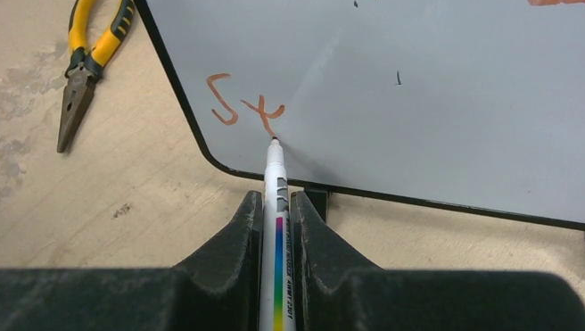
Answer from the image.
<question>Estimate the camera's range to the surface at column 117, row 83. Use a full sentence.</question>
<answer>The depth of the surface at column 117, row 83 is 0.309 meters.</answer>
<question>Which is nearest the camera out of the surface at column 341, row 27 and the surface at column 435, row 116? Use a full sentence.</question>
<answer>Between the surface at column 435, row 116 and the surface at column 341, row 27, the nearer to the camera turns out to be the surface at column 341, row 27.</answer>
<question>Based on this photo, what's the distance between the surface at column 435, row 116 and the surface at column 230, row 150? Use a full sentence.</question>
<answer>The surface at column 435, row 116 and the surface at column 230, row 150 sit about 0.112 meters from each other.</answer>
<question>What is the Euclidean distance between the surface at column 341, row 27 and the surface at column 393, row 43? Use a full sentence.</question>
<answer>The vector from the surface at column 341, row 27 to the surface at column 393, row 43 has a length of 0.020 meters.</answer>
